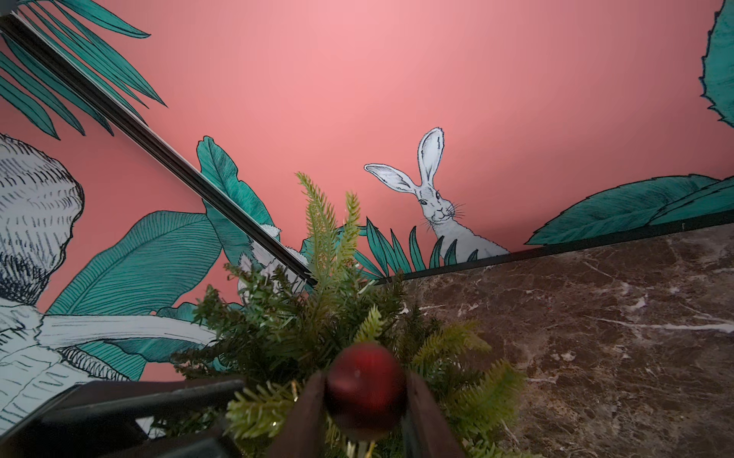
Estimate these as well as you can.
Could you work out the distance between pixel (248, 21) and pixel (615, 399) (cm)? Roughly is fine. Answer: 68 centimeters.
What distance separates pixel (505, 291) from the camera (cm)? Roughly is fine. Answer: 46 centimeters.
Is pixel (319, 423) further away from the camera than pixel (248, 21)? (yes/no) Answer: No.
Is pixel (615, 399) located more distant from the camera compared to pixel (568, 268)? (yes/no) Answer: No.
Pixel (668, 337) from pixel (140, 149), distance (cm)? Roughly is fine. Answer: 102 centimeters.
quick q: pixel (668, 337) farther from cam than pixel (140, 149)? (yes/no) Answer: No.
